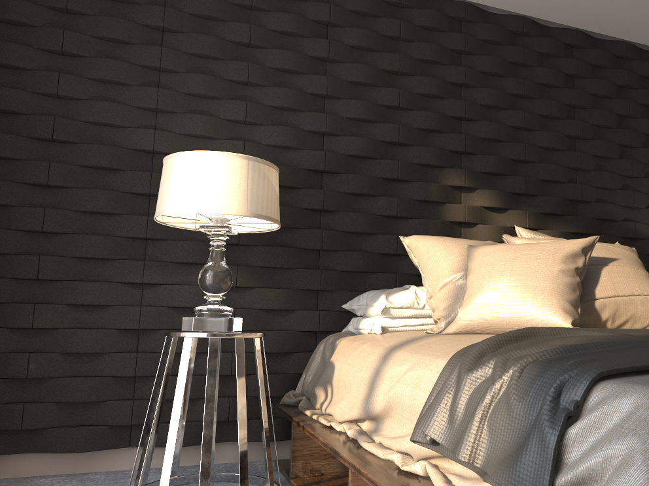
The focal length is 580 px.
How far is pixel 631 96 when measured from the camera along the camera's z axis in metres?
3.55

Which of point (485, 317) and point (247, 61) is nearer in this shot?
point (485, 317)

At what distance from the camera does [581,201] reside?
3346mm

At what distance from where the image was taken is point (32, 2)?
8.69ft

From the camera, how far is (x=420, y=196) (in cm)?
303

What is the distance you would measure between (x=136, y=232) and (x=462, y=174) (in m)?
1.68

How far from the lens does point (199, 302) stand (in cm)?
266

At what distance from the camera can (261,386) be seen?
2.10 m

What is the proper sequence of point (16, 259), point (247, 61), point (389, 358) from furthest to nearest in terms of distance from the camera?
point (247, 61)
point (16, 259)
point (389, 358)

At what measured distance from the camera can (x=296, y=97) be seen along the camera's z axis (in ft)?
9.50

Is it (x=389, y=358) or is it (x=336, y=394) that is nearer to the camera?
(x=389, y=358)

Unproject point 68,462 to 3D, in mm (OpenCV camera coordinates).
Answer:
(-1059, 915, 2535)

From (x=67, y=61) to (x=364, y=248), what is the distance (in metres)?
1.60

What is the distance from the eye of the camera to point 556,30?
11.3 feet

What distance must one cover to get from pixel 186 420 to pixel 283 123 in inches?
57.5

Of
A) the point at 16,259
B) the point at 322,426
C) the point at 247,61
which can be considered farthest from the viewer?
the point at 247,61

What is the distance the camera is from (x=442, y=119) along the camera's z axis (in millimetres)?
3116

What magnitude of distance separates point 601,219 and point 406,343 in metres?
2.03

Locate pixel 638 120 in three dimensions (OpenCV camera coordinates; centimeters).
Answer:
(203, -80, 353)

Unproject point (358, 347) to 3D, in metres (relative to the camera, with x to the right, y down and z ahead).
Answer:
(0.13, 0.41, 2.27)

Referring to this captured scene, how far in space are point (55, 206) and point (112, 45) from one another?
0.78 meters

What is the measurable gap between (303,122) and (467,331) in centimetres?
142

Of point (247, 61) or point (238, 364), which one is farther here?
point (247, 61)
